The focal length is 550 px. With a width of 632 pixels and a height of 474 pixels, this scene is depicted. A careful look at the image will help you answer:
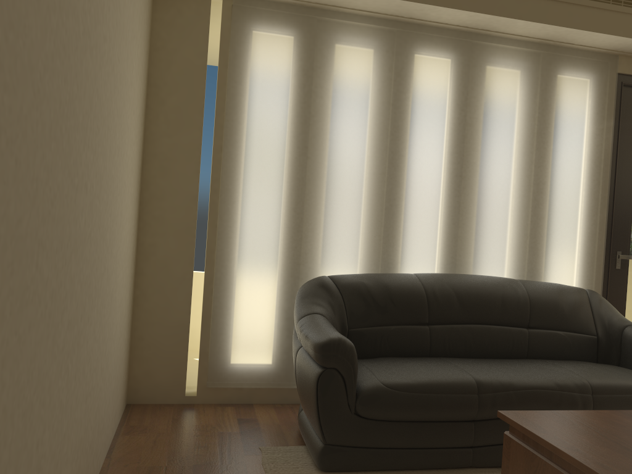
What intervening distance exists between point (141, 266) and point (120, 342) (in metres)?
0.62

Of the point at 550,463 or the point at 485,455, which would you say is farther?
the point at 485,455

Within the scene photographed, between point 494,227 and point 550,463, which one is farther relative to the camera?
point 494,227

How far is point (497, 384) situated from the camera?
2752 mm

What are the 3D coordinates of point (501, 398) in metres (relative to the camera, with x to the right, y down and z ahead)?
(0.92, 0.80, 2.73)

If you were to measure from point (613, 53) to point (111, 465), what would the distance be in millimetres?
4218

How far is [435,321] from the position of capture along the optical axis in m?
3.32

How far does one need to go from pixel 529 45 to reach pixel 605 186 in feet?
3.86

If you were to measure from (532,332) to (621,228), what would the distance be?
134 cm

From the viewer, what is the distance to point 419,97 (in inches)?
146

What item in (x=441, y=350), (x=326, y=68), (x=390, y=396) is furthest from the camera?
(x=326, y=68)

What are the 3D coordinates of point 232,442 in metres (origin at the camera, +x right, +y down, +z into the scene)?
(-0.44, 1.08, 2.89)

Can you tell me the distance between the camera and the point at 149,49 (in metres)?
3.32

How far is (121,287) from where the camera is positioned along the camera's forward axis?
2.76 meters

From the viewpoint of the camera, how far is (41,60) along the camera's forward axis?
1195 mm

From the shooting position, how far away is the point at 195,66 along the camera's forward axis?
3418mm

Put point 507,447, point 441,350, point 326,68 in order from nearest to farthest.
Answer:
1. point 507,447
2. point 441,350
3. point 326,68

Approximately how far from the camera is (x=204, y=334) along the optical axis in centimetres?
347

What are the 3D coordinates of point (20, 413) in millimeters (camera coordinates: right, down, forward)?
(-652, 390, 1207)

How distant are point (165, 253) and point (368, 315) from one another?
51.7 inches

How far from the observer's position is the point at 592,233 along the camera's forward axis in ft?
13.2

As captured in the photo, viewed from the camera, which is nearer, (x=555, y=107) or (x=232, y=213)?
(x=232, y=213)

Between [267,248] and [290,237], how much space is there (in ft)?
0.54
